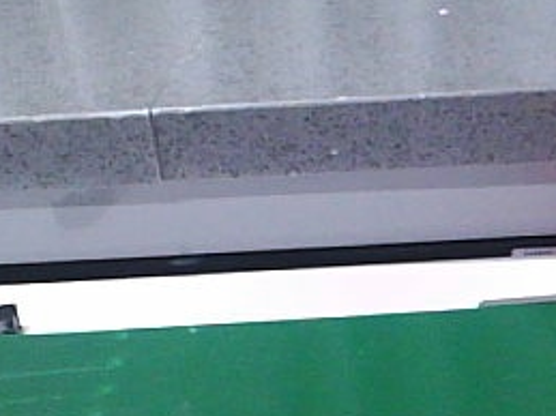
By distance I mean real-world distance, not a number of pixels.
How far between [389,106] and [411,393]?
0.214 meters

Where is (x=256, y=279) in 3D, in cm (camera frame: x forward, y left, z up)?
(55.8, 1.1, -3.8)

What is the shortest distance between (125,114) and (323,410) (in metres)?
0.248

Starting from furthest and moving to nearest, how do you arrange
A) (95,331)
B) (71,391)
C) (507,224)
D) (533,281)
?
(507,224), (533,281), (95,331), (71,391)

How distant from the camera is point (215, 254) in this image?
0.581m

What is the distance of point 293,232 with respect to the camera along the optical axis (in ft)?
1.878

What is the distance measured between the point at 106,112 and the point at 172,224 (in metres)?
0.075

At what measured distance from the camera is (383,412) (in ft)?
1.053

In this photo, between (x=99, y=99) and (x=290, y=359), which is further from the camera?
(x=99, y=99)

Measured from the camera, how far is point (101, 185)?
1.800 ft

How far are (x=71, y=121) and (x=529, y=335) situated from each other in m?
0.275

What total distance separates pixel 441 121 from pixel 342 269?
9.9 cm

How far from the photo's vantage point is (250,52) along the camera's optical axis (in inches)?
23.63

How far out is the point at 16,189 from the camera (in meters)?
0.554

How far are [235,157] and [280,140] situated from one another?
0.98 inches

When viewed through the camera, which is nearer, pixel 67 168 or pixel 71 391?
pixel 71 391

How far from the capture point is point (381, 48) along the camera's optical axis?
0.585m

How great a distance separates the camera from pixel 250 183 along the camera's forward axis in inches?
21.99

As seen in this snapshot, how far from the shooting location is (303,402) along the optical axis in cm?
33.1

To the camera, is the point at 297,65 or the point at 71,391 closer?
the point at 71,391

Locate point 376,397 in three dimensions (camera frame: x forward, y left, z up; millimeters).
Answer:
(328, -31, -60)

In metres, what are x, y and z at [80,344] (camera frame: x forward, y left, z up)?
(0.379, 0.070, -0.049)

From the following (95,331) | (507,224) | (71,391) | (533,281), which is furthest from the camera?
(507,224)
